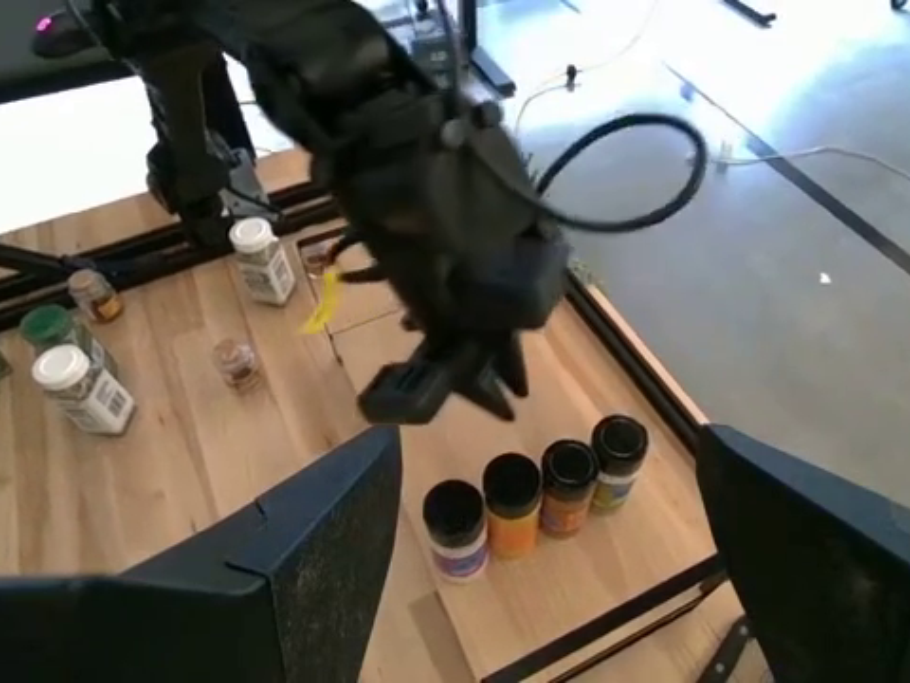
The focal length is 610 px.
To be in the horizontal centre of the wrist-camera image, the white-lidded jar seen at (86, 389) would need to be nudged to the right.
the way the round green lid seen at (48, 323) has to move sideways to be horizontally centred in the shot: right.
